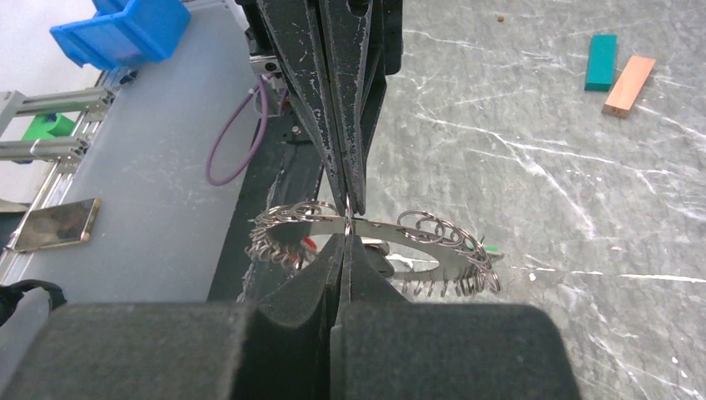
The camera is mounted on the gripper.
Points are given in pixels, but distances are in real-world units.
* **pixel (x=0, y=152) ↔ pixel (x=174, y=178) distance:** 473 millimetres
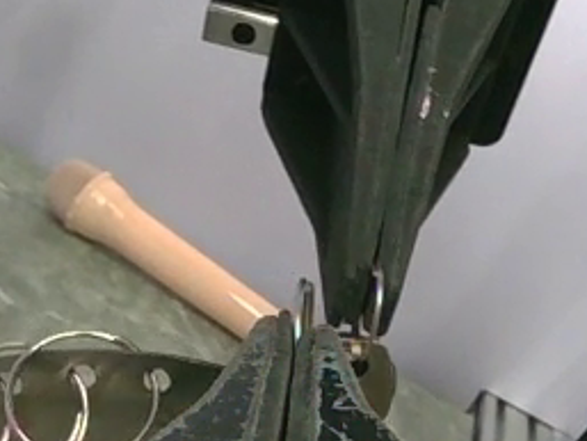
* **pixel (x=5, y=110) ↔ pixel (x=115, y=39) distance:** 117 millimetres
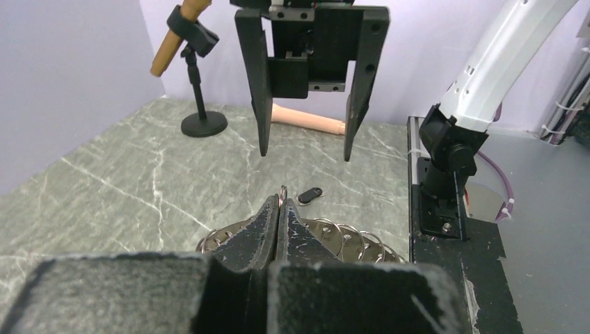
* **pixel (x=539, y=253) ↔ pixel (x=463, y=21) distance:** 459 millimetres
